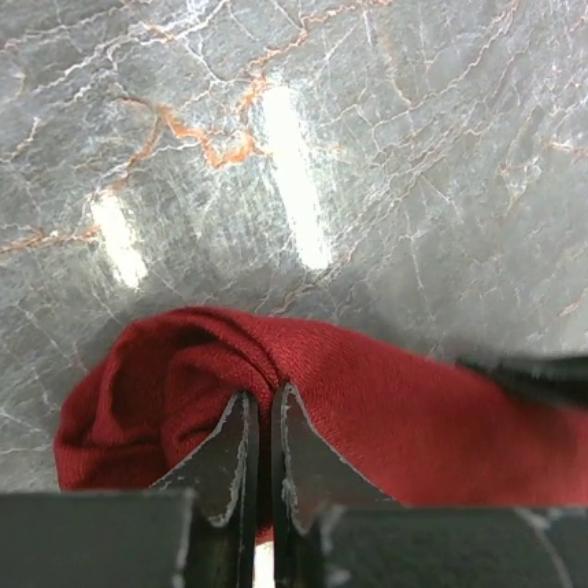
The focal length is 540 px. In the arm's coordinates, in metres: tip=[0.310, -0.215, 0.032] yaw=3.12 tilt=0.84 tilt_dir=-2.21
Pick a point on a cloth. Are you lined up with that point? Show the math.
Cloth: pixel (435, 432)
Going straight down, the gripper lands at: (224, 375)
Error right in the picture ≈ 0.054 m
Error up in the picture ≈ -0.019 m
Picture right, in the arm's axes = (cos(yaw), sin(yaw)) = (cos(3.12), sin(3.12)) = (-1.000, 0.022)
Picture up, in the arm's axes = (-sin(yaw), cos(yaw)) = (-0.022, -1.000)
Move = error right × picture right + error up × picture up = 0.054 × (-1.000, 0.022) + (-0.019) × (-0.022, -1.000) = (-0.054, 0.020) m
New position = tip + move = (0.310, -0.215) + (-0.054, 0.020) = (0.256, -0.195) m
Length of the move = √((-0.054)² + 0.020²) = 0.058 m
Lined up (within 0.02 m)? 0.058 ≥ 0.02, so no
